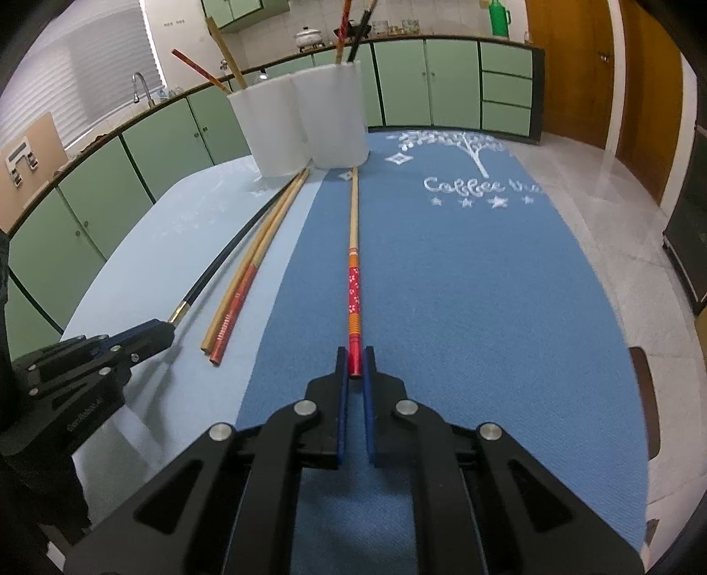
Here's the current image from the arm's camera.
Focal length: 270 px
Prompt: Give me the range from the camera to pixel (223, 376). In mm, please.
Response: 141

Prompt: Say which is more distant from the camera: pixel (412, 237) or pixel (263, 109).
Response: pixel (263, 109)

Prompt: What is the depth value of pixel (231, 127) (mm)?
Response: 1514

